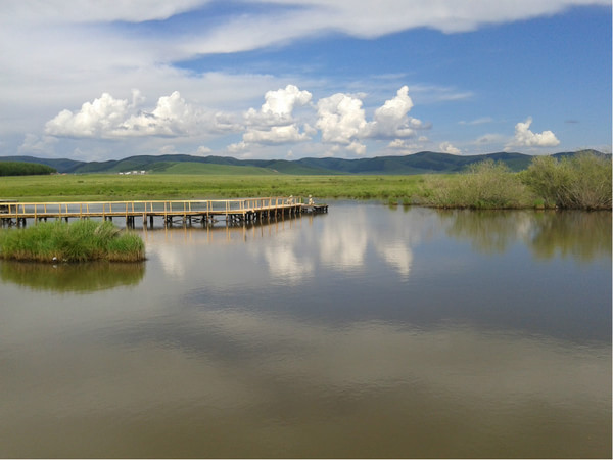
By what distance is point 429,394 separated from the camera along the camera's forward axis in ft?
32.9

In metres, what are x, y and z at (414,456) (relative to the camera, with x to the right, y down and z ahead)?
(1.59, 3.33, 8.16)

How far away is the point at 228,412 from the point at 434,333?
5901mm

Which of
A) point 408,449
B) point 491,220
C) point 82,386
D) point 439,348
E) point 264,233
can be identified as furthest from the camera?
point 491,220

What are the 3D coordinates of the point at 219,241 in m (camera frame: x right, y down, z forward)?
(-4.77, 0.64, 30.30)

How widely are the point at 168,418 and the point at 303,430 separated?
7.55 feet

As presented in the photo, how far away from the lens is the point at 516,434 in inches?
341

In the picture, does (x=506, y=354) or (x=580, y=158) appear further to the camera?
(x=580, y=158)

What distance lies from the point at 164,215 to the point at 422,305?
27.6 metres

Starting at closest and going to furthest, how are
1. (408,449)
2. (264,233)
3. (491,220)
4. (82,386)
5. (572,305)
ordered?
(408,449), (82,386), (572,305), (264,233), (491,220)

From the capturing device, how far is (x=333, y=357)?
11742 millimetres

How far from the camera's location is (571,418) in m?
9.16

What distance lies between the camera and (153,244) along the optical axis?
29.2m

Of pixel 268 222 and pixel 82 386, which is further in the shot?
pixel 268 222

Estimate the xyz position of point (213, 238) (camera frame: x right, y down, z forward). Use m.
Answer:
(-5.35, 0.50, 31.75)

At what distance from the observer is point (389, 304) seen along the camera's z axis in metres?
16.0

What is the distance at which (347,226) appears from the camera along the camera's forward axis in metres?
38.0

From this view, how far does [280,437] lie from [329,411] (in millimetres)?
1100

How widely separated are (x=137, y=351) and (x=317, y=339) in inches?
159

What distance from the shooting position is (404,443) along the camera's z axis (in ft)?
27.9

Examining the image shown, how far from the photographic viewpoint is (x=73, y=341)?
13016 millimetres

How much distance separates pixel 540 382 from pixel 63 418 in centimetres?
857

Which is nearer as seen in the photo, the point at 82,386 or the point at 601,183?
the point at 82,386
